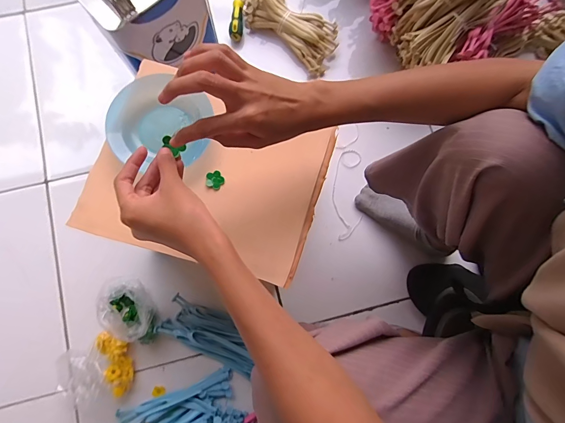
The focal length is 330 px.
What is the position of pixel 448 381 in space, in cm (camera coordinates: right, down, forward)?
(18.1, 18.5, 36.3)

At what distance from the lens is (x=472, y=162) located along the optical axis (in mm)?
295

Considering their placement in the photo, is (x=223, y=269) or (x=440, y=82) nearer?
(x=223, y=269)

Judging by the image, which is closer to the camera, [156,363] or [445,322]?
[445,322]

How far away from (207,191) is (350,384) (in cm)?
26.9

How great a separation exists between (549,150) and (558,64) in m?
0.068

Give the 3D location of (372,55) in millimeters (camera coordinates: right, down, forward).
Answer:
(198, -345, 737)

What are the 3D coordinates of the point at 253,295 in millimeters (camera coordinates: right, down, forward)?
(-23, 68, 272)

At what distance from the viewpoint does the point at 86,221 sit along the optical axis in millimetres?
407

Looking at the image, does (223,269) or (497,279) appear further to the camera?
(497,279)

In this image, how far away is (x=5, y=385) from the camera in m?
0.615

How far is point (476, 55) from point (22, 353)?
3.367ft

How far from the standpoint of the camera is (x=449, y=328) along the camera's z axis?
0.522 metres

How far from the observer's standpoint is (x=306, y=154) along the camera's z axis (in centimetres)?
42.9

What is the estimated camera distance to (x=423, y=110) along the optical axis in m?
0.332

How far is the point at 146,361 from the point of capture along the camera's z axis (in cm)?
60.3

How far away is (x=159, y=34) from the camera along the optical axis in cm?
52.7

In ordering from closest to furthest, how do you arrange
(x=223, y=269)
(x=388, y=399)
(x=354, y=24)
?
(x=223, y=269)
(x=388, y=399)
(x=354, y=24)

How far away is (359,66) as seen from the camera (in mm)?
774

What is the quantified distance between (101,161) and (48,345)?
469 mm

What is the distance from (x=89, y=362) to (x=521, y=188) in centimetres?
62.7

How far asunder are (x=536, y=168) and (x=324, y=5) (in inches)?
28.87

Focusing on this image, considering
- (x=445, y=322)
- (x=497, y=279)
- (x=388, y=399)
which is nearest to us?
(x=388, y=399)
